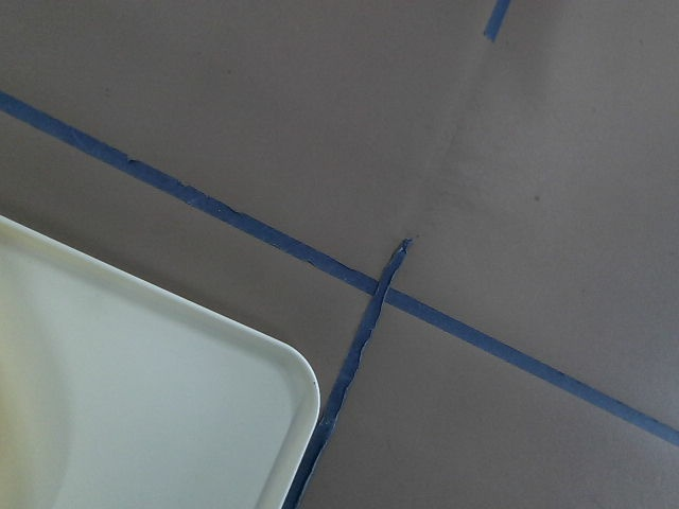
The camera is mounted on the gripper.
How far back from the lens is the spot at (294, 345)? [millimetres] 289mm
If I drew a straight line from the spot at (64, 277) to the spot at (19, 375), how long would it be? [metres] 0.053m
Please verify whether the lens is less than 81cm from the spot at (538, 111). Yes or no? yes
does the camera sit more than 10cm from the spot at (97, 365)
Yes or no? yes
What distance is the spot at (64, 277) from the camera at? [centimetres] 26.1cm
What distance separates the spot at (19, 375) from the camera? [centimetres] 24.9cm
